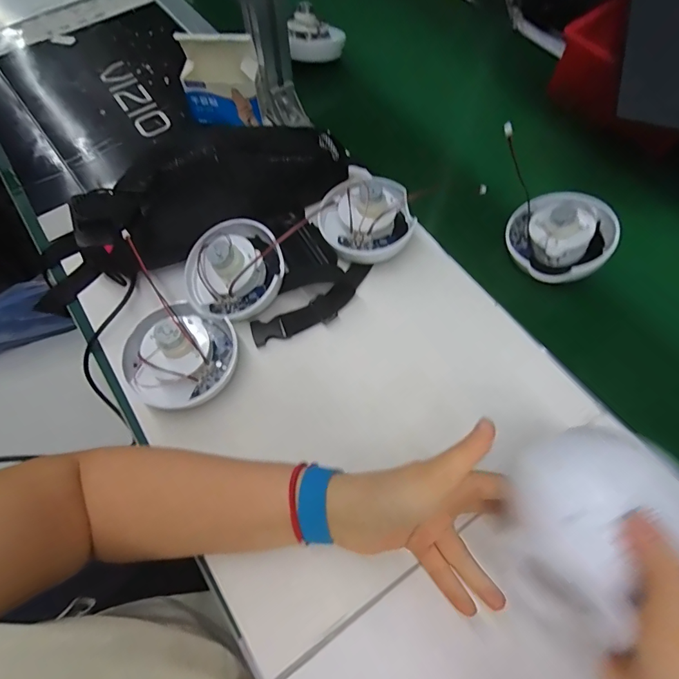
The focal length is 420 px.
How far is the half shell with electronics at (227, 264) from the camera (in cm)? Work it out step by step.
Endpoints: (237, 218), (237, 321)
Real span: about 10.7 cm
Apparent span = 321 - 218 = 103 px
Depth = focal length * real span / apparent span = 420 * 10.7 / 103 = 43.6 cm
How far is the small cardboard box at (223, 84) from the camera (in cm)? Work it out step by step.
Endpoints: (218, 33), (218, 123)
Real span: about 11.6 cm
Apparent span = 123 - 33 = 90 px
Depth = focal length * real span / apparent span = 420 * 11.6 / 90 = 54.1 cm
